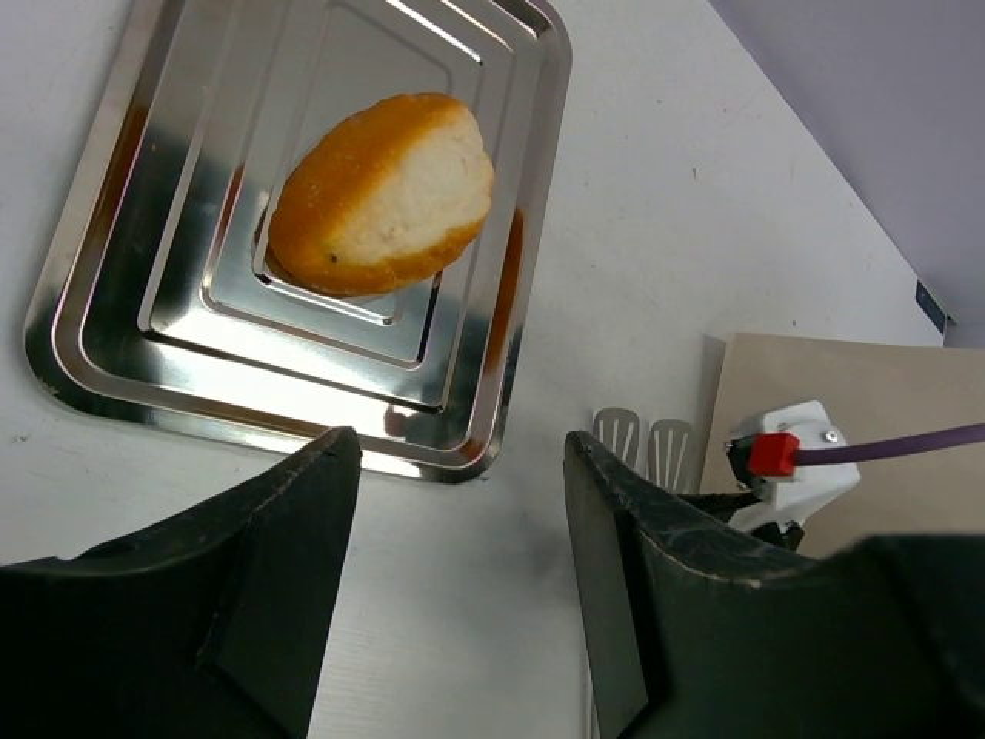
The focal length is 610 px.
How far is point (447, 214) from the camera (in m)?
0.324
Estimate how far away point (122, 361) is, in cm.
28.5
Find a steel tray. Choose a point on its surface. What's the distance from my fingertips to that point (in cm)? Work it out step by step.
Where the fingertips would meet: at (459, 443), depth ~ 14.9 cm
Steel tray: at (165, 324), depth ~ 29.7 cm
Forward = object depth - fingertip depth = 29.7 - 14.9 = 14.8 cm
Right of the fingertips ~ -15.0 cm
Down from the fingertips ~ -4.2 cm
Total distance = sqrt(forward**2 + right**2 + down**2) = sqrt(14.8**2 + (-15.0)**2 + (-4.2)**2) = 21.5 cm
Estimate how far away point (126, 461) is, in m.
0.284
